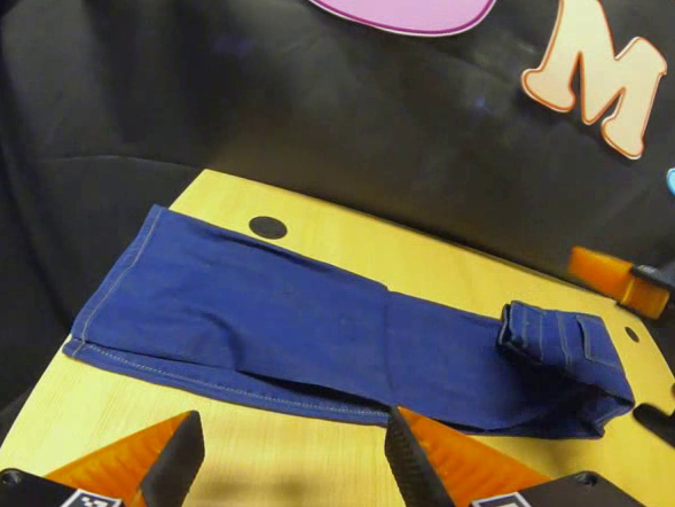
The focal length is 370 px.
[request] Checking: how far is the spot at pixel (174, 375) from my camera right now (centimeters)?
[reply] Roughly 25 centimetres.
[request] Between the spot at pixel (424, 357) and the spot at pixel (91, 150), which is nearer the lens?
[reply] The spot at pixel (424, 357).
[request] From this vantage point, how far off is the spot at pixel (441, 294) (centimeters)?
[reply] Roughly 47 centimetres.
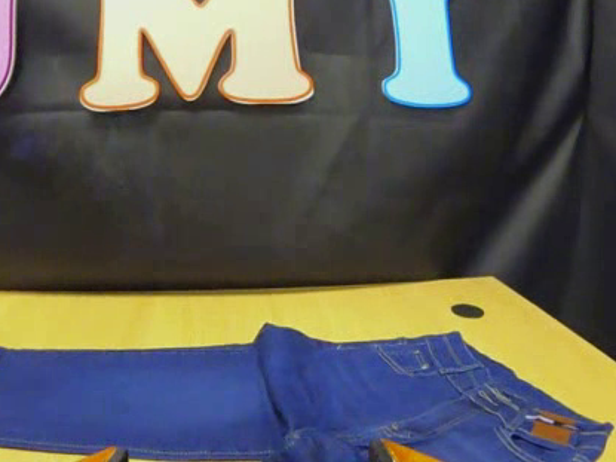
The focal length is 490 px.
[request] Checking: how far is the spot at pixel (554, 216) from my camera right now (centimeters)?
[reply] Roughly 99 centimetres.
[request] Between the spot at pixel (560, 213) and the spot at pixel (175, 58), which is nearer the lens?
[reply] The spot at pixel (175, 58).
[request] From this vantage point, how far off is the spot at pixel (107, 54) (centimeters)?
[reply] Roughly 64 centimetres.
